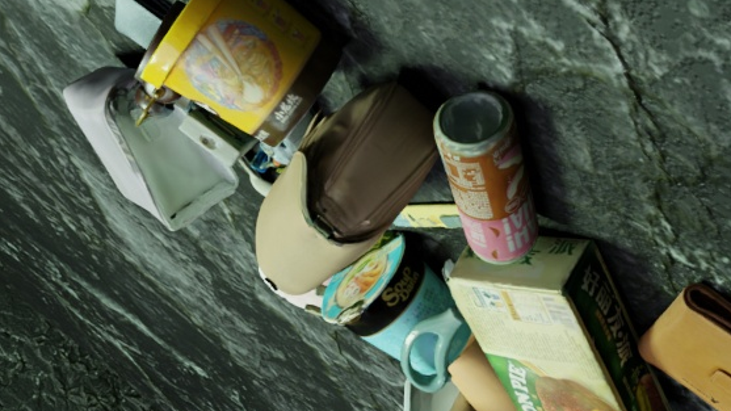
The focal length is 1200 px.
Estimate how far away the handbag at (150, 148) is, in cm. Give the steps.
Opposite edges: (88, 74), (203, 213)
Actual span: about 17.6 cm
Apparent span = sqrt((203 - 88)^2 + (213 - 74)^2) = 180 px
Distance = focal length * actual span / apparent span = 1200 * 17.6 / 180 = 117.3 cm
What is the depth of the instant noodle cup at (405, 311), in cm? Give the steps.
Opposite edges: (323, 288), (449, 378)
Actual span: about 14.9 cm
Apparent span = sqrt((449 - 323)^2 + (378 - 288)^2) = 155 px
Distance = focal length * actual span / apparent span = 1200 * 14.9 / 155 = 115.4 cm
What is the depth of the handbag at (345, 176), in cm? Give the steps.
Opposite edges: (413, 94), (264, 281)
Actual span: about 18.7 cm
Apparent span = sqrt((413 - 264)^2 + (281 - 94)^2) = 239 px
Distance = focal length * actual span / apparent span = 1200 * 18.7 / 239 = 93.9 cm
